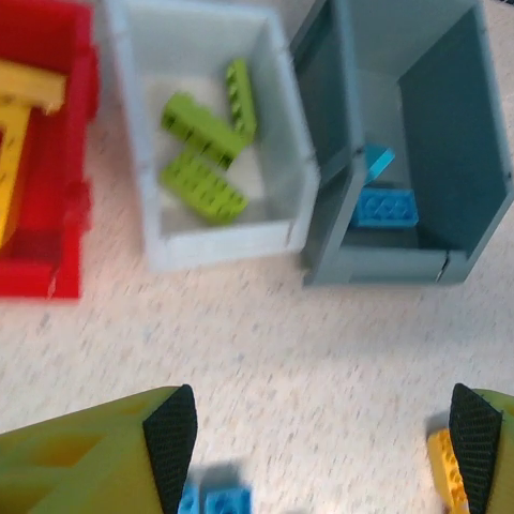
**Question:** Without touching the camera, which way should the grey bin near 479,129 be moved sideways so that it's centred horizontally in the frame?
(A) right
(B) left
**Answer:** B

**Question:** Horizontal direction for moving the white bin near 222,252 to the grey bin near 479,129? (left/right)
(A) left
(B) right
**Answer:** B

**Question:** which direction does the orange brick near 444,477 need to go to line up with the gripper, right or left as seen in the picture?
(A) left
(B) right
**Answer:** A

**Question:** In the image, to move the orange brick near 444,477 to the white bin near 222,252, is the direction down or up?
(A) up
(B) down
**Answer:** A

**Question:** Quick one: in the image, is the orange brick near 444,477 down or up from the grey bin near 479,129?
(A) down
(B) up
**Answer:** A

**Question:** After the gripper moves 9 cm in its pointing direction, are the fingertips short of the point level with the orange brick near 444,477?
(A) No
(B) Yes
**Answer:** B

